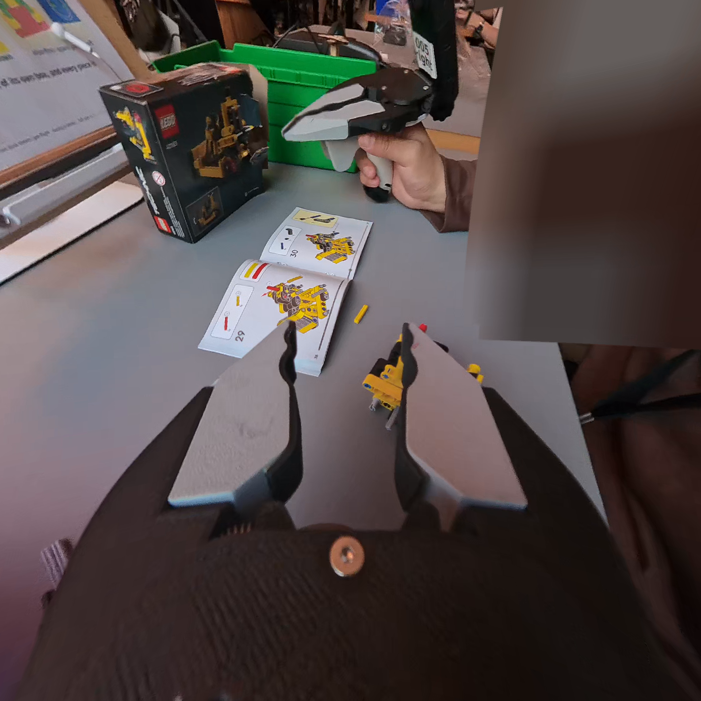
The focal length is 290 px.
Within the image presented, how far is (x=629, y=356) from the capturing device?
258mm

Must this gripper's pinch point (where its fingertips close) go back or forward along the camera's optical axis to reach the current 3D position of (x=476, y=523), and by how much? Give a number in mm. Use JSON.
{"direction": "back", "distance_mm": 94}

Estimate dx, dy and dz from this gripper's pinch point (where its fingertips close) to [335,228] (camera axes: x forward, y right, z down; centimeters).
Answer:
(20.1, -1.8, -13.2)

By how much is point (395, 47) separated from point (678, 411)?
3.458ft

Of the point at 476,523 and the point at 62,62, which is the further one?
the point at 62,62

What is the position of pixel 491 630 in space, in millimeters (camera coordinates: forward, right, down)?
(42, 20, 40)

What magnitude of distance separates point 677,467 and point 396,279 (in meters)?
0.250

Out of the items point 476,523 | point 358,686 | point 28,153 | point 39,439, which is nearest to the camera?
point 358,686

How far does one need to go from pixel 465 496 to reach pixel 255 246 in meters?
0.324

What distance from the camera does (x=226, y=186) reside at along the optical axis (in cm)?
33.4

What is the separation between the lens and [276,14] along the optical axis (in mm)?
3128

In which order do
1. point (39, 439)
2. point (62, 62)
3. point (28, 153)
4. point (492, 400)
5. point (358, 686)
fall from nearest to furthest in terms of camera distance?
point (358, 686)
point (492, 400)
point (39, 439)
point (28, 153)
point (62, 62)

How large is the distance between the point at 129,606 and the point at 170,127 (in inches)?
12.68

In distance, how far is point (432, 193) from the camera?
363 millimetres

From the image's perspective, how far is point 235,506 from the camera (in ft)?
0.204

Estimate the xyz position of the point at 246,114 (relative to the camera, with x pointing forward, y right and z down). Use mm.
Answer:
(318, -112, -255)

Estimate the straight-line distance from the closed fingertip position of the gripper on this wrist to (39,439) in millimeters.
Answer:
206

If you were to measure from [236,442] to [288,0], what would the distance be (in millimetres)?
4802

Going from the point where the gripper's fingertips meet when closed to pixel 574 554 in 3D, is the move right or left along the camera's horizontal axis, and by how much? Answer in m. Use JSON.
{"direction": "right", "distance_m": 0.041}

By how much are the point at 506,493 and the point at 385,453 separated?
0.452 ft

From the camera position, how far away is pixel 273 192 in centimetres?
40.0

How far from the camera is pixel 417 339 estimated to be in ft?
0.378

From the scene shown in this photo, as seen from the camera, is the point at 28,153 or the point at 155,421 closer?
the point at 155,421

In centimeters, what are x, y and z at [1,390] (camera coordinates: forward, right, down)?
(19.9, -23.6, 2.7)

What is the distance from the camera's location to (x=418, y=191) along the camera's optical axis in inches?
14.12

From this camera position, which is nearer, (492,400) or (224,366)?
(492,400)

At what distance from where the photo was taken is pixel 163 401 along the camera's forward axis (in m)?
0.204
